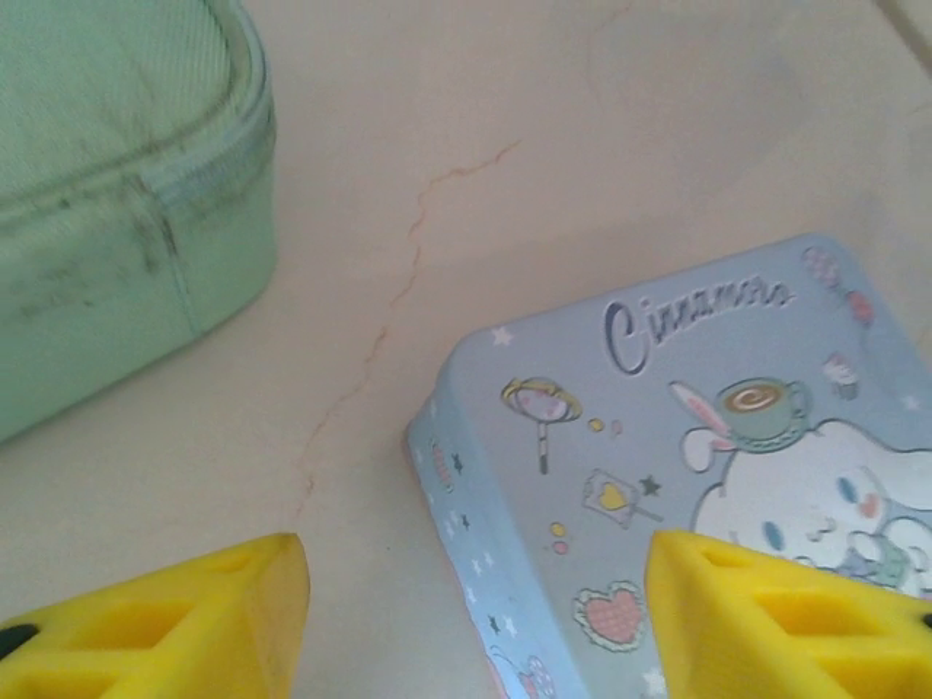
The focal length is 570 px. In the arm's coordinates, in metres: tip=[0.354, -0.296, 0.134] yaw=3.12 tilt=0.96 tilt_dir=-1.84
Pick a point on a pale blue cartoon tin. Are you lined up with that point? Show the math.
Pale blue cartoon tin: at (685, 466)
Spot straight below the gripper: (367, 600)
Offset right in the picture: about 0.074 m
Offset up in the picture: about 0.032 m
Picture right, in the arm's axes = (cos(yaw), sin(yaw)) = (cos(3.12), sin(3.12)) = (-1.000, 0.022)
Picture up, in the arm's axes = (-sin(yaw), cos(yaw)) = (-0.022, -1.000)
Move = offset right * picture right + offset up * picture up = 0.074 * (-1.000, 0.022) + 0.032 * (-0.022, -1.000) = (-0.075, -0.030) m
New position = tip + move = (0.354, -0.296) + (-0.075, -0.030) = (0.279, -0.326) m
Distance to move = sqrt((-0.075)^2 + (-0.030)^2) = 0.081 m
Lined up (within 0.02 m)? 0.081 >= 0.02, so no
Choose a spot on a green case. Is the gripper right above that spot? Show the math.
Green case: at (102, 190)
Spot straight below the gripper: (367, 600)
Offset right in the picture: about -0.080 m
Offset up in the picture: about 0.079 m
Picture right, in the arm's axes = (cos(yaw), sin(yaw)) = (cos(3.12), sin(3.12)) = (-1.000, 0.022)
Picture up, in the arm's axes = (-sin(yaw), cos(yaw)) = (-0.022, -1.000)
Move = offset right * picture right + offset up * picture up = -0.080 * (-1.000, 0.022) + 0.079 * (-0.022, -1.000) = (0.078, -0.081) m
New position = tip + move = (0.354, -0.296) + (0.078, -0.081) = (0.432, -0.377) m
Distance to move = sqrt(0.078^2 + (-0.081)^2) = 0.112 m
Lined up (within 0.02 m)? 0.112 >= 0.02, so no
